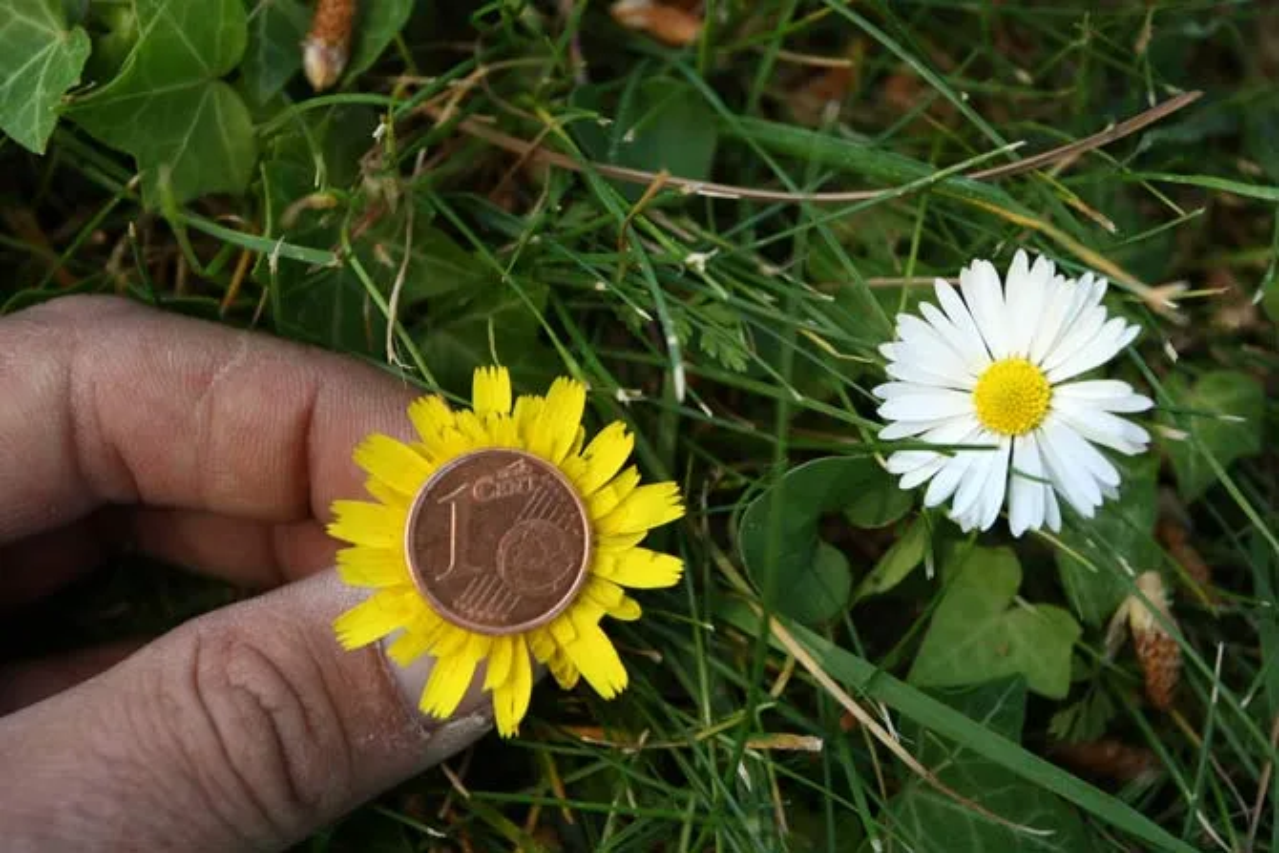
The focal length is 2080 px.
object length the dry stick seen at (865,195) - 73 millimetres.
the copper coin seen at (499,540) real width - 16 millimetres.
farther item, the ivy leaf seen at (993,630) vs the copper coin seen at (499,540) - The ivy leaf.
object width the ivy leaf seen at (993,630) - 14 millimetres.
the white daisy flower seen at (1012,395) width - 25 millimetres.
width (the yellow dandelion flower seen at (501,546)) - 31 millimetres.
